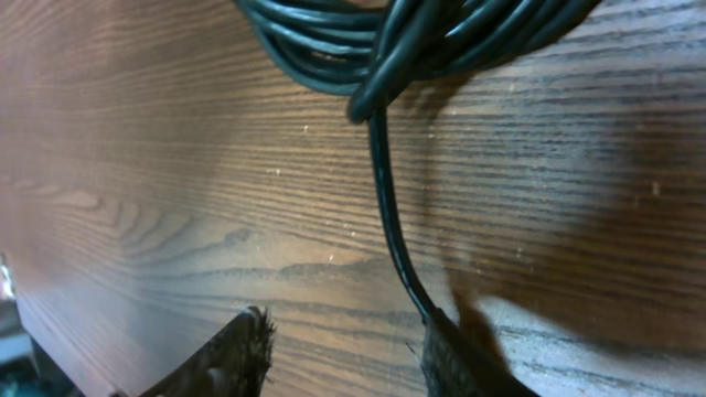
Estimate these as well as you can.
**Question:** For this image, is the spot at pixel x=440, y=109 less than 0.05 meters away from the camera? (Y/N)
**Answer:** N.

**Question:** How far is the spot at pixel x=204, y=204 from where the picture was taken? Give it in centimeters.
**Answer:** The depth is 18.9 centimeters.

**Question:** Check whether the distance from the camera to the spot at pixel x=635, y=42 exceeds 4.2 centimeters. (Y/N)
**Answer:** Y.

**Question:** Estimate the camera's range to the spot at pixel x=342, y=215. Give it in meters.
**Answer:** About 0.134 meters from the camera.

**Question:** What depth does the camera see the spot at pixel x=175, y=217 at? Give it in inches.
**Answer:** 8.3 inches.

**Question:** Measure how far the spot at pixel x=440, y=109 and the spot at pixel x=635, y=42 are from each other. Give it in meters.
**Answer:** Looks like 0.045 meters.

